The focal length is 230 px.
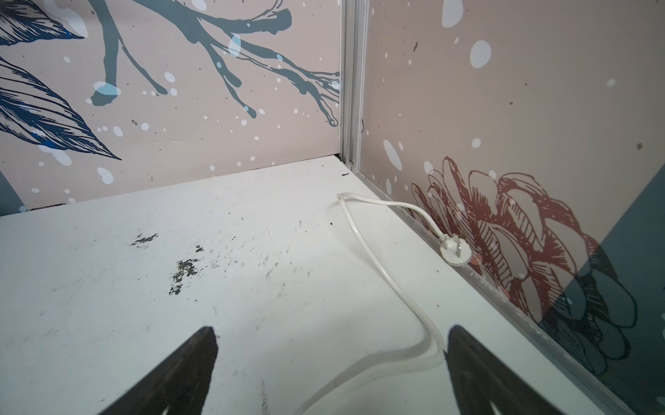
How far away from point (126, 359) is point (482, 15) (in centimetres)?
43.0

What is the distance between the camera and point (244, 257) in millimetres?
279

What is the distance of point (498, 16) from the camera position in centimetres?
21.3

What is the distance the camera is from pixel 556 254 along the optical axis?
222 mm

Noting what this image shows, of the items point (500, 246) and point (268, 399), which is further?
point (500, 246)

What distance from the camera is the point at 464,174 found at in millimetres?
290

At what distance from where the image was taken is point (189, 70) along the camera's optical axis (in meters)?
0.383

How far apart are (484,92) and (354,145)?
31.2cm

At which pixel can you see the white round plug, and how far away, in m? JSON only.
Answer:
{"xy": [454, 251], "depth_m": 0.267}

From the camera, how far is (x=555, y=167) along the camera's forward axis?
20.4 cm

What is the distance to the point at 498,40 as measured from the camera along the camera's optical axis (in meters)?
0.218

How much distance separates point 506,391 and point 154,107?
1.675 feet

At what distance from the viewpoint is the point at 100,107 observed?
361 mm

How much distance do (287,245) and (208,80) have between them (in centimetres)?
31.0

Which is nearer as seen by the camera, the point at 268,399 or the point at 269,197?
the point at 268,399

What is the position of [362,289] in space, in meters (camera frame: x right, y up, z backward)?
(0.033, -0.085, -0.244)

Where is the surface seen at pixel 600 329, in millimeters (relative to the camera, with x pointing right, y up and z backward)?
(239, -105, -206)

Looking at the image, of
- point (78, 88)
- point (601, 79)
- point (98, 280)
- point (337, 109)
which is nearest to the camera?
point (601, 79)
